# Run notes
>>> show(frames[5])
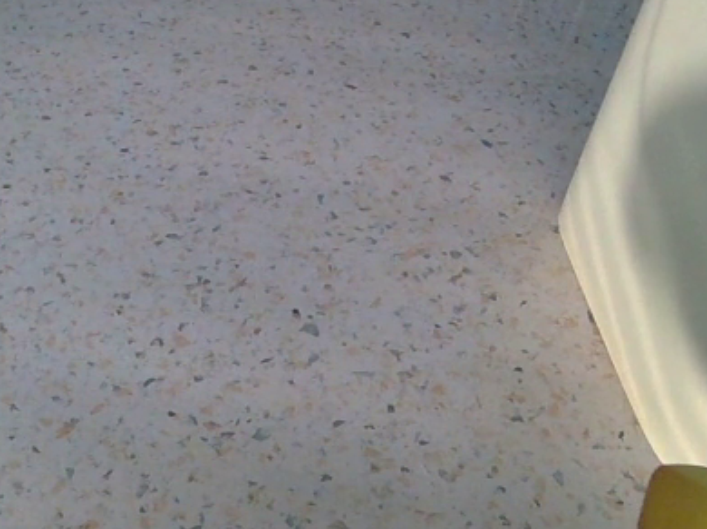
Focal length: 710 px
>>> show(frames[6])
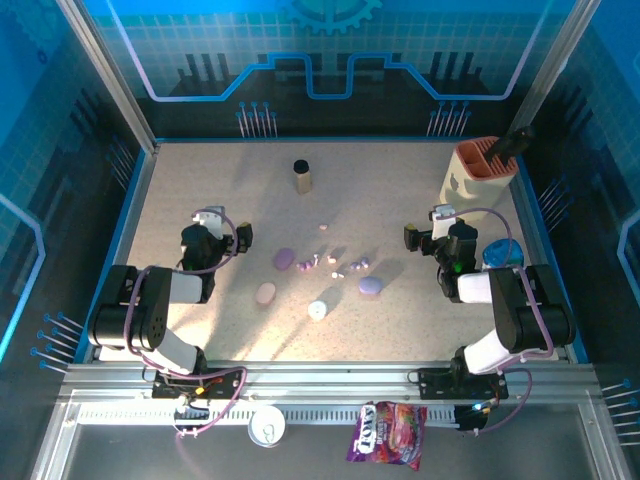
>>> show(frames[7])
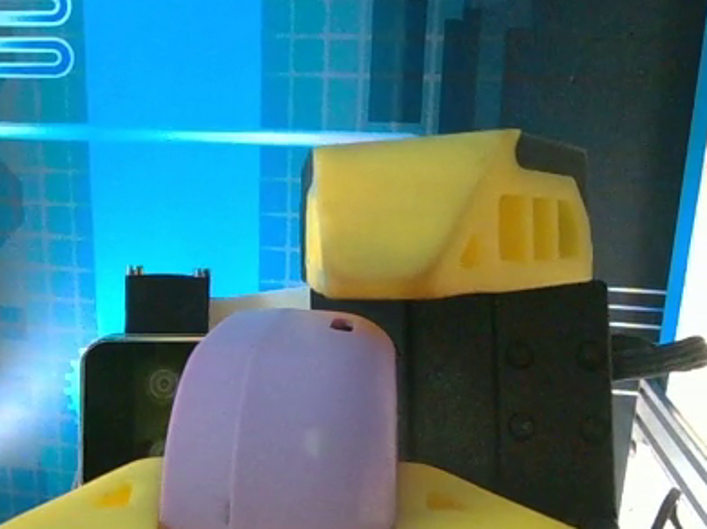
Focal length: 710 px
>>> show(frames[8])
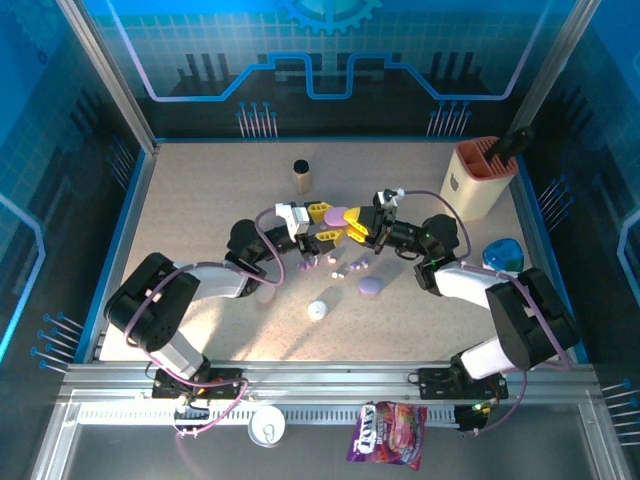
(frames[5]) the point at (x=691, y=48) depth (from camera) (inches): 6
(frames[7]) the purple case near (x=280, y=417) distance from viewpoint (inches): 3
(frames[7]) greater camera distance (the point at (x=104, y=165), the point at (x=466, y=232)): point at (x=104, y=165)
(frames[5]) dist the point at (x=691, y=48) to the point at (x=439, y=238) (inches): 4
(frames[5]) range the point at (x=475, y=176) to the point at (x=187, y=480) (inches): 6
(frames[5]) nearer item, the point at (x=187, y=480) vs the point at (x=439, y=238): point at (x=187, y=480)
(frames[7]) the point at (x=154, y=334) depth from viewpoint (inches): 7
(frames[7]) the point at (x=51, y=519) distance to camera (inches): 3
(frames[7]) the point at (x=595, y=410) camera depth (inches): 6
